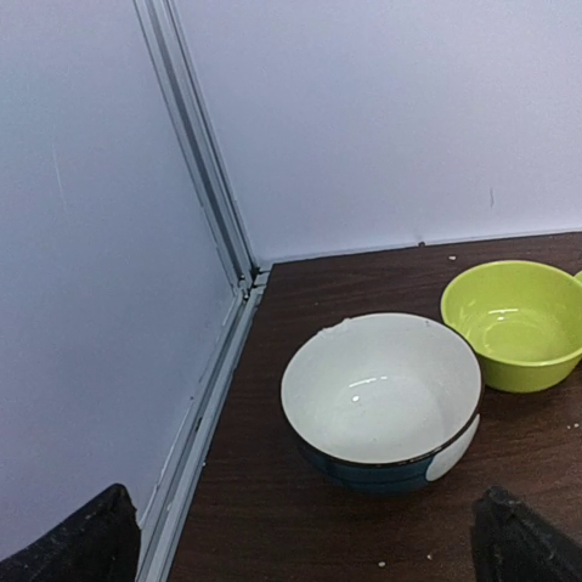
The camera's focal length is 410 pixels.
Gust hitting the white bowl at (383,388) on its centre-facing side: would it move left or right in the photo? right
To retreat from the white bowl at (383,388), should a gripper at the image's centre head right or left in the picture? left
